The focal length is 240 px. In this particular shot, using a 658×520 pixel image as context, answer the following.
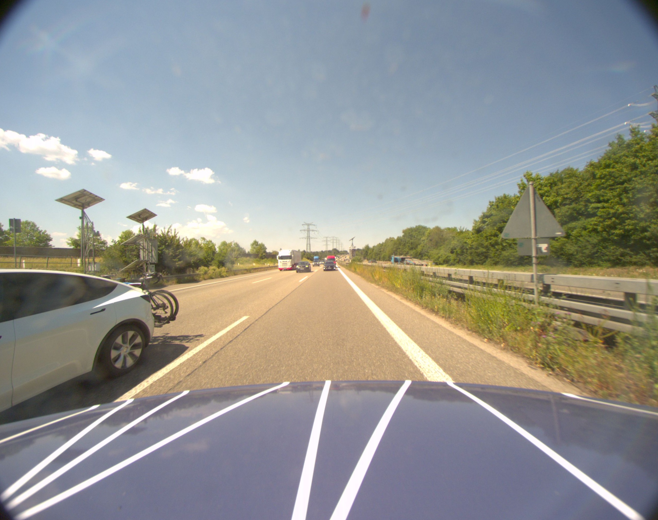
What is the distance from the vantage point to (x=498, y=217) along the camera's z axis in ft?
126

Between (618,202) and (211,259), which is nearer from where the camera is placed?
(618,202)

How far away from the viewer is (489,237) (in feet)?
128

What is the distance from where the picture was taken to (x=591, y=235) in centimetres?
2430

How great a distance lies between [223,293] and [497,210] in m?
43.6

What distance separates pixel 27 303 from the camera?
256 centimetres

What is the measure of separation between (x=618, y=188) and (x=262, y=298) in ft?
107

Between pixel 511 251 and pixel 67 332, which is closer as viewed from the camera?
pixel 67 332

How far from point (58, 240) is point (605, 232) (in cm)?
9663

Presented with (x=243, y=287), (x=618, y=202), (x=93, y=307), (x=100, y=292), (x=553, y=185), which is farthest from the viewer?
(x=553, y=185)

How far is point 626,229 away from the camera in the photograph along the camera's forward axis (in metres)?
20.9

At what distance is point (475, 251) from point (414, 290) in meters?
41.1

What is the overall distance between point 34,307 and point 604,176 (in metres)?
38.8

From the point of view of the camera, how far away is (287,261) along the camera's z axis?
140 ft

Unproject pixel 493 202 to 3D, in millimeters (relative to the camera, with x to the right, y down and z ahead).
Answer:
(30748, -10714, 44400)

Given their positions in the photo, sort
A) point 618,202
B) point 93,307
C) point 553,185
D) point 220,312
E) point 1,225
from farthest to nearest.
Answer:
point 1,225 → point 553,185 → point 618,202 → point 220,312 → point 93,307

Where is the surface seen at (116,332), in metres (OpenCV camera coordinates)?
(-2.99, 1.02, 3.31)

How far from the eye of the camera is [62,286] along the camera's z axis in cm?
295

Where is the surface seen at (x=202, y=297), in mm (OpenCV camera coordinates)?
(-6565, 1938, 12200)

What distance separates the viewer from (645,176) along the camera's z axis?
2016 centimetres

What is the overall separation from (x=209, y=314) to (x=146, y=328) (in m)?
4.30

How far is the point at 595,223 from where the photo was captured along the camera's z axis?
24.2 meters

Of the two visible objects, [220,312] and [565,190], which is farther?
[565,190]
